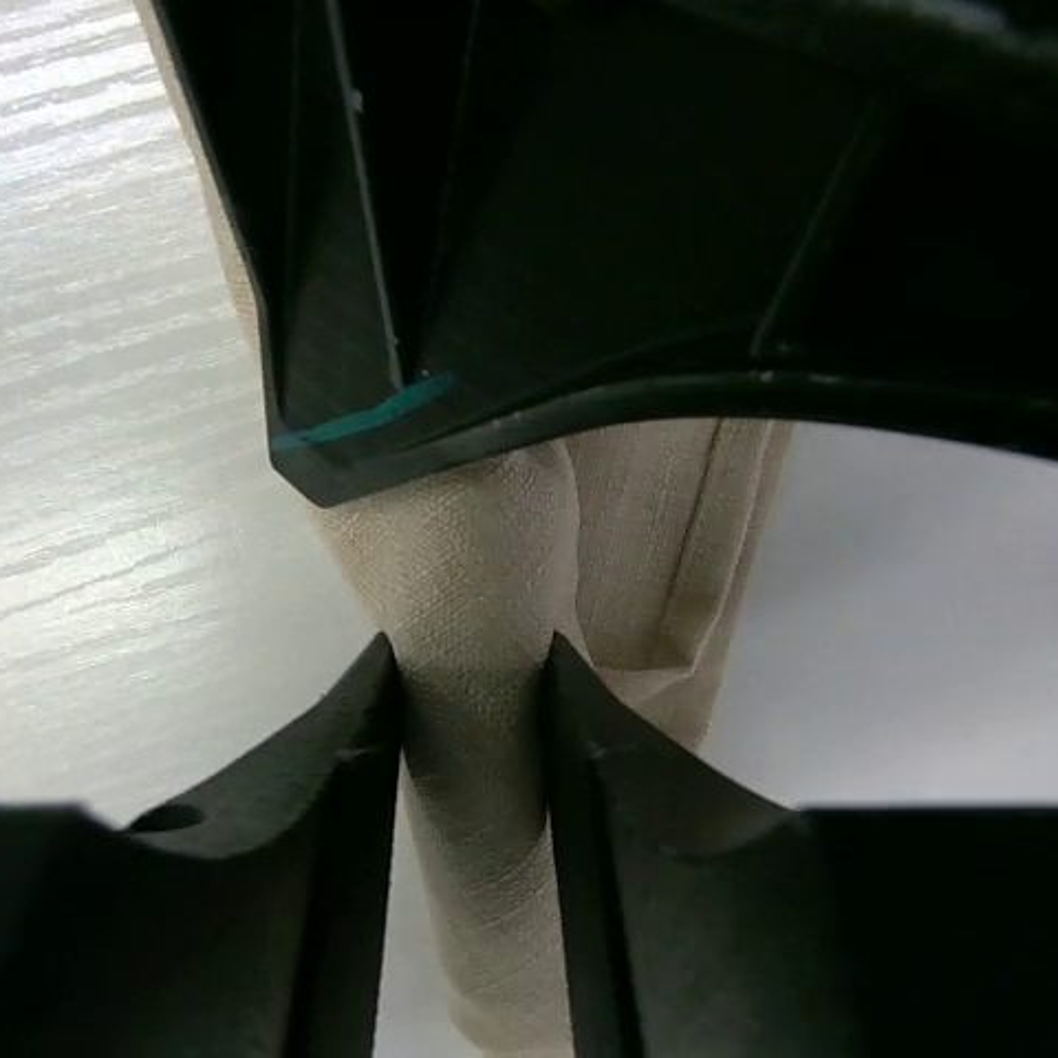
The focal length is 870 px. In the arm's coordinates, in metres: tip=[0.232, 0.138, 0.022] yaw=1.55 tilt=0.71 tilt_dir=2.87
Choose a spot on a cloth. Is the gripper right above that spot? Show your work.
Cloth: pixel (607, 538)
Spot straight below the gripper: (467, 651)
Error right in the picture ≈ 0.029 m
Error up in the picture ≈ 0.017 m
Picture right, in the arm's axes = (cos(yaw), sin(yaw)) = (cos(1.55), sin(1.55)) = (0.021, 1.000)
Picture up, in the arm's axes = (-sin(yaw), cos(yaw)) = (-1.000, 0.021)
Move = error right * picture right + error up * picture up = 0.029 * (0.021, 1.000) + 0.017 * (-1.000, 0.021) = (-0.016, 0.029) m
Target = tip + move = (0.232, 0.138) + (-0.016, 0.029) = (0.216, 0.167) m
Length of the move = sqrt((-0.016)^2 + 0.029^2) = 0.033 m
Lined up (within 0.02 m)? 0.033 >= 0.02, so no
